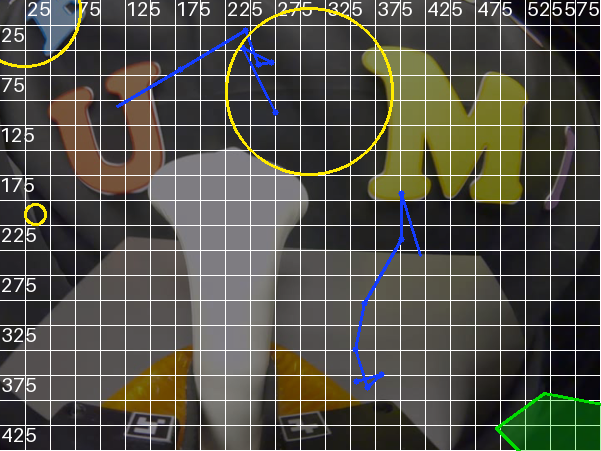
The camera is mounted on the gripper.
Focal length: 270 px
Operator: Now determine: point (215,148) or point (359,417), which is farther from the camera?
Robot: point (215,148)
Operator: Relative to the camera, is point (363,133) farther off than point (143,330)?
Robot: Yes.
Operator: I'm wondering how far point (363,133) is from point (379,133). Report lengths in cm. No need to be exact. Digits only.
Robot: 3
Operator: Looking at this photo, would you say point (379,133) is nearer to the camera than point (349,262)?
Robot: No.
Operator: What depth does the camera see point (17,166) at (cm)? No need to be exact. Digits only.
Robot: 33
